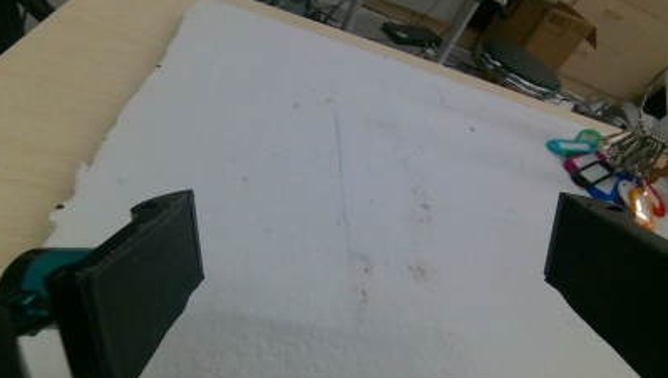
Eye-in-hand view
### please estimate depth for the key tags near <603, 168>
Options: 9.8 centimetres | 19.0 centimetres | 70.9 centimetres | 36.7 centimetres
36.7 centimetres

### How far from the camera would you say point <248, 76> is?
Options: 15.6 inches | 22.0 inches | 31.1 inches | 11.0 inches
11.0 inches

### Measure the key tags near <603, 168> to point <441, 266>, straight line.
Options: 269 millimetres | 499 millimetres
269 millimetres

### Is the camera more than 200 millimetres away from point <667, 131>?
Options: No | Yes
Yes

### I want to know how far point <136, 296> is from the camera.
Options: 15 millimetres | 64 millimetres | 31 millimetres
64 millimetres

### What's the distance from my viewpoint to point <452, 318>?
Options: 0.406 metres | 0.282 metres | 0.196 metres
0.196 metres

